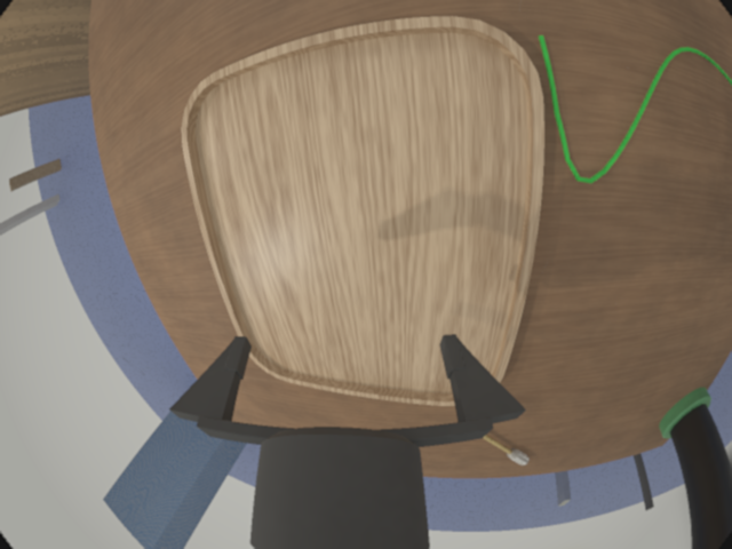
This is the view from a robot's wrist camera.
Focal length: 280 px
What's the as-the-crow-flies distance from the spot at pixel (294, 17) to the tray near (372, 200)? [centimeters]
~13.5 centimeters
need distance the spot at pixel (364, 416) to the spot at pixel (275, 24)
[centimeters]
I get 36.1 centimeters.
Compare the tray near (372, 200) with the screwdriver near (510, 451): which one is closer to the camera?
I'd say the tray.
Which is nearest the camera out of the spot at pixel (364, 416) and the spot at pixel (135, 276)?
It's the spot at pixel (364, 416).
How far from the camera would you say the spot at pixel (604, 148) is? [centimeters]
Somewhere near 10.9 centimeters.
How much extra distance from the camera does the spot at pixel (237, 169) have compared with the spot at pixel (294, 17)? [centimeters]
Roughly 5.8 centimeters farther from the camera.
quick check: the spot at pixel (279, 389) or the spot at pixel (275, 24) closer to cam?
Closer: the spot at pixel (275, 24)
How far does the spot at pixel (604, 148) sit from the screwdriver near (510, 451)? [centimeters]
Around 31.0 centimeters.
